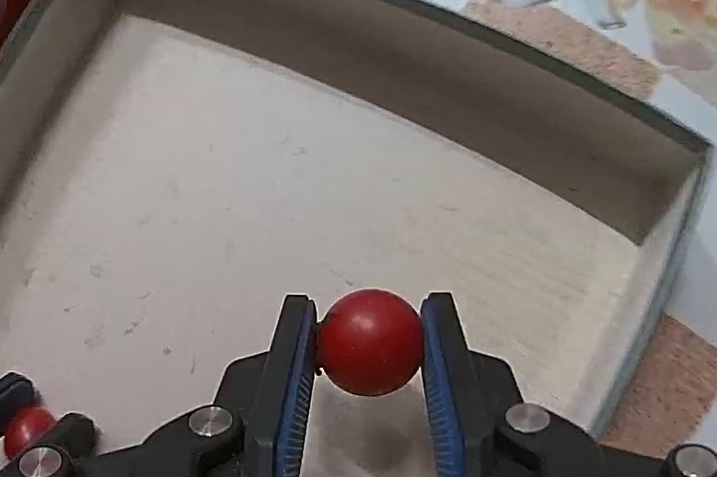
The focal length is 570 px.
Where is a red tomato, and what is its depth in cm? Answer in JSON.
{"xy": [370, 338], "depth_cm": 11.1}
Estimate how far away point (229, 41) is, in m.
0.18
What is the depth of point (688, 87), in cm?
15.5
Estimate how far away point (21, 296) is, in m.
0.17
